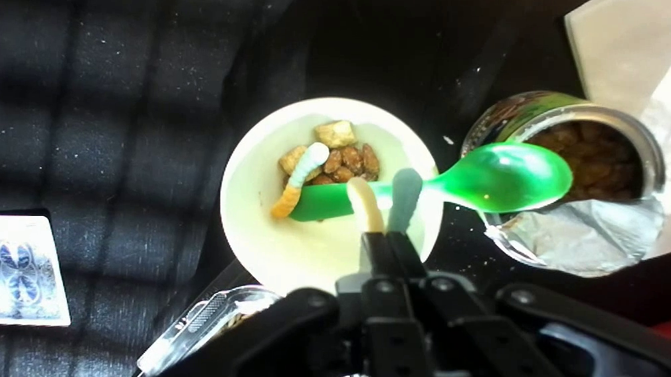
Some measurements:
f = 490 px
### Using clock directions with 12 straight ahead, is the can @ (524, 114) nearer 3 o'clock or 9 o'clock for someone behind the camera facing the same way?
3 o'clock

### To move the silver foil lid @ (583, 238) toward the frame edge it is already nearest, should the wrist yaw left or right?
Left

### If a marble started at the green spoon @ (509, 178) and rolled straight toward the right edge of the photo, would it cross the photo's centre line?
No

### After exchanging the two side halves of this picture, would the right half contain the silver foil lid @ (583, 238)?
No

